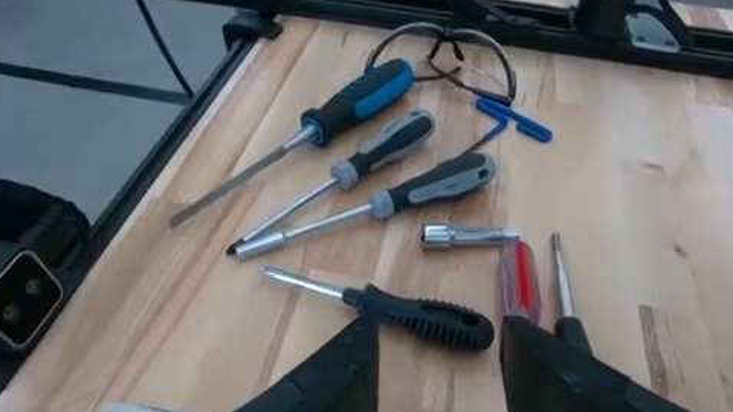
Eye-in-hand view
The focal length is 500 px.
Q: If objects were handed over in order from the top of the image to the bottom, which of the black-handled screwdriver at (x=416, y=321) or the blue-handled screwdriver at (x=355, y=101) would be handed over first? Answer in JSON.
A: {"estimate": "the blue-handled screwdriver"}
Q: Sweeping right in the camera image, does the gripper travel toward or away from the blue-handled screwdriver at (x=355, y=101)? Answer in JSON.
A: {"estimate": "away from"}
